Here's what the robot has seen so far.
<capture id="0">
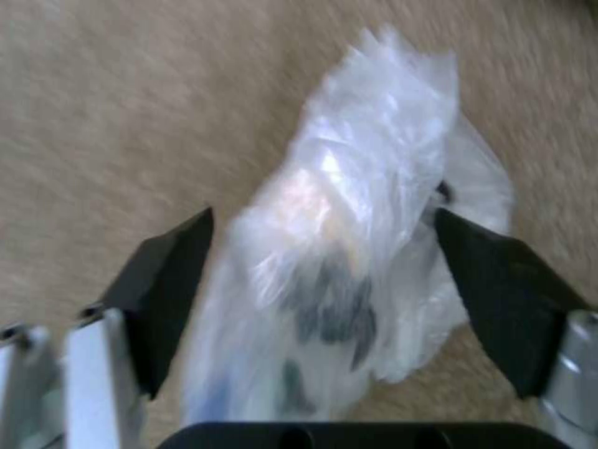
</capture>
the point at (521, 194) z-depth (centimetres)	14.7
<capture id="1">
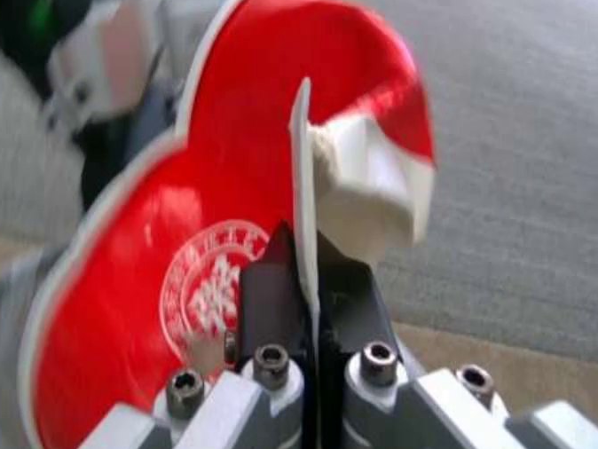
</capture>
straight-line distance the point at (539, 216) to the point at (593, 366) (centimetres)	30.7
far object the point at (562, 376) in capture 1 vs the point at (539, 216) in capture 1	point at (539, 216) in capture 1
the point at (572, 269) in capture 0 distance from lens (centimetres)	14.1
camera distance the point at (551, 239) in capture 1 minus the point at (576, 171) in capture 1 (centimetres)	-19.8
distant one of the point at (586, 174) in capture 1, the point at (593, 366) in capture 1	point at (586, 174) in capture 1
